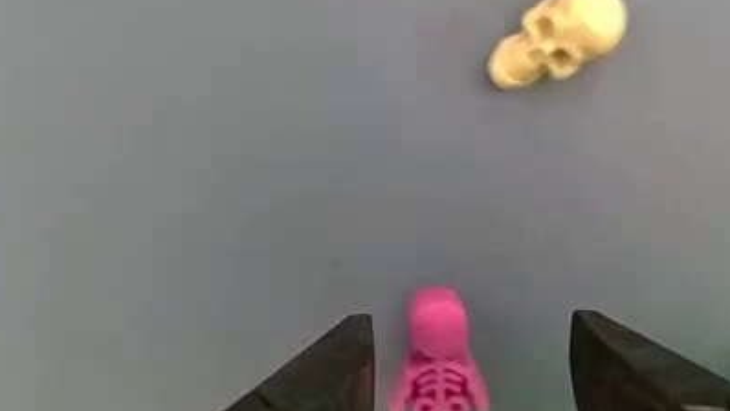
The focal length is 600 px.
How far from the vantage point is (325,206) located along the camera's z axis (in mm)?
117

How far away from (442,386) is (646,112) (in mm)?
67

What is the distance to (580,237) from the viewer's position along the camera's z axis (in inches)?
4.70

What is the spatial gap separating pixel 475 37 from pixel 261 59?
0.130 feet

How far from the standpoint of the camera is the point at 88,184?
0.11 meters

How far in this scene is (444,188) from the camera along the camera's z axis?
0.12 m

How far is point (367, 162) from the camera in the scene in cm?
11.6

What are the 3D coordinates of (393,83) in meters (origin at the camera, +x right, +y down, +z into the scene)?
(0.005, -0.022, 0.114)

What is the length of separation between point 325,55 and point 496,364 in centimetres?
7.0

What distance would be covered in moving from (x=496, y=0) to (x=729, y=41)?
4.7 cm

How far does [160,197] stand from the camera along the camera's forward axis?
0.12 meters

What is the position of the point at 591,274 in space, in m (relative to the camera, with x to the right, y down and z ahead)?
(0.047, 0.014, 0.121)

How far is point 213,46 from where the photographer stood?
0.366ft

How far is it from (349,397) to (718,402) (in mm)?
46

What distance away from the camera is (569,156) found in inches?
4.60

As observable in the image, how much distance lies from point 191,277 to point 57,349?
0.097 feet

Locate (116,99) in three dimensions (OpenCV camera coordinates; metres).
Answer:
(-0.044, -0.019, 0.112)

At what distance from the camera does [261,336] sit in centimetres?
12.0
